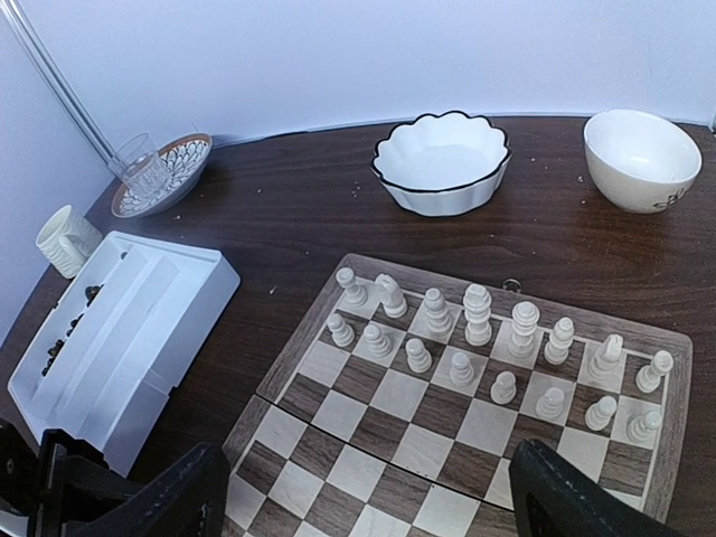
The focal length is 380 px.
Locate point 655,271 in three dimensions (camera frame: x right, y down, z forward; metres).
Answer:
(0.247, 0.005, 0.256)

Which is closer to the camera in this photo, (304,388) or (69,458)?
(69,458)

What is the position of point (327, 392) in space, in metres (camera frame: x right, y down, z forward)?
(-0.025, 0.088, 0.252)

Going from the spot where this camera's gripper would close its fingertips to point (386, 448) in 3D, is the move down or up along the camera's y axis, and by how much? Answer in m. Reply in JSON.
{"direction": "down", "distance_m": 0.058}

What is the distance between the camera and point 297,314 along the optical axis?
0.34m

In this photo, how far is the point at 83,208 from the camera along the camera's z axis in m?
0.70

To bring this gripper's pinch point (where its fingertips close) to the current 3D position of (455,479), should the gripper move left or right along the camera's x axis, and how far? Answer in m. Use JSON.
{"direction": "right", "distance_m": 0.052}

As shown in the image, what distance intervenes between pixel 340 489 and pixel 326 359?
0.10 metres

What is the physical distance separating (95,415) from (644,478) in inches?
18.88

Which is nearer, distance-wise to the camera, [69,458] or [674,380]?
[69,458]

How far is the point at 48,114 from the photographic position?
0.59m

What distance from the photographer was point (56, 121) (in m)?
0.61

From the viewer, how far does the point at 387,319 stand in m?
0.28

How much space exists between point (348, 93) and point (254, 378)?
0.41m

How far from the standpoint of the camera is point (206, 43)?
1.609ft

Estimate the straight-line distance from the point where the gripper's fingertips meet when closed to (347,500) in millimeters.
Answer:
140

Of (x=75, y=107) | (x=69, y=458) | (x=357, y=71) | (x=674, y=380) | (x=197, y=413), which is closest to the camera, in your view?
(x=69, y=458)

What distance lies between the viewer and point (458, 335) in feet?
0.83

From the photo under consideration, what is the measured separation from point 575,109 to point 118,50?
768 millimetres

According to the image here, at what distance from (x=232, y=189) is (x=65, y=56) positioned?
551 mm

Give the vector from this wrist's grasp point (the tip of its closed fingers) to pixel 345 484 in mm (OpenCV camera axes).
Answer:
(-13, 80, 115)

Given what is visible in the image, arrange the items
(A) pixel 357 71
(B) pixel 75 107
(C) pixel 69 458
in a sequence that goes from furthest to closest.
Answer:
(B) pixel 75 107 → (A) pixel 357 71 → (C) pixel 69 458

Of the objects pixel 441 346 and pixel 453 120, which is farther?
pixel 453 120

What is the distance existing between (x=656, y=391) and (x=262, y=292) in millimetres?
343

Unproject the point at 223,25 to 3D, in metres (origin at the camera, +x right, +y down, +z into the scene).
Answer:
(-0.209, -0.357, 0.461)

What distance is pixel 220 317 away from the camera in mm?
360

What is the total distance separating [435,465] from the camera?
20.1 centimetres
